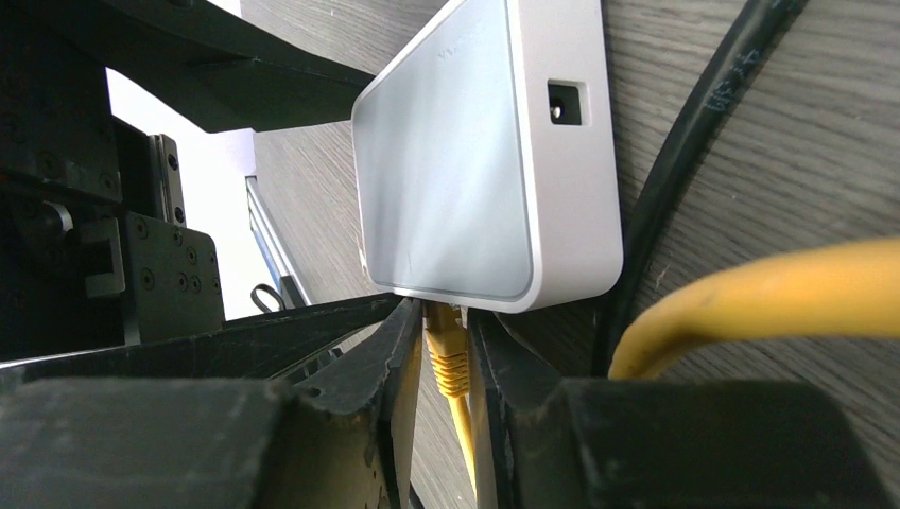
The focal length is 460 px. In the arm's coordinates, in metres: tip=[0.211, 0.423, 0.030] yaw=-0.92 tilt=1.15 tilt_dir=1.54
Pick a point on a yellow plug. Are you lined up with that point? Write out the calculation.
Yellow plug: pixel (445, 333)
Going straight down, the gripper lands at: (443, 307)
Gap right in the picture ≈ 0.013 m
Gap up in the picture ≈ -0.002 m
Picture right, in the arm's axes = (cos(yaw), sin(yaw)) = (cos(-0.92), sin(-0.92)) = (0.606, -0.796)
Picture up, in the arm's axes = (-sin(yaw), cos(yaw)) = (0.796, 0.606)
Move = gap right × picture right + gap up × picture up = 0.013 × (0.606, -0.796) + (-0.002) × (0.796, 0.606) = (0.006, -0.012) m
Goal = tip + move = (0.211, 0.423) + (0.006, -0.012) = (0.217, 0.411) m
Length of the move = √(0.006² + (-0.012)²) = 0.013 m
Lined up (within 0.02 m)? 0.013 < 0.02, so yes
